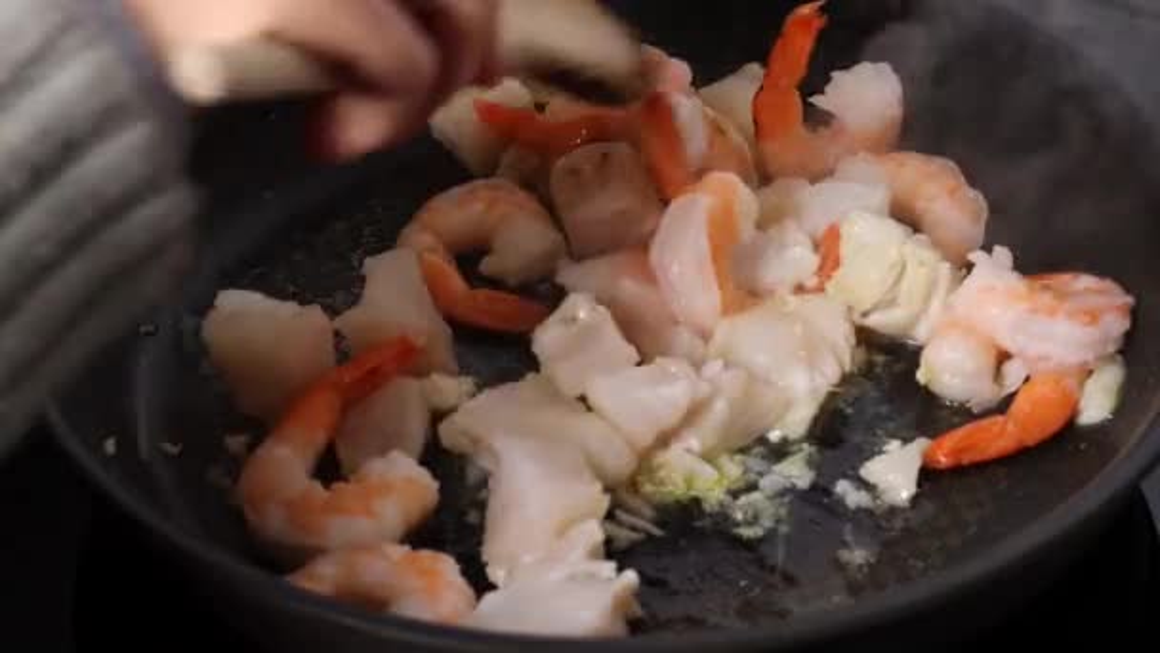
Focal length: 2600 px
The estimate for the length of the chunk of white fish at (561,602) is 3.9 cm.
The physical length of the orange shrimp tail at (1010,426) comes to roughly 4.4 cm.
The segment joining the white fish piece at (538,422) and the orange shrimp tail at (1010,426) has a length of 12.0 cm.
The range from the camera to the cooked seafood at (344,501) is 62.4 cm.
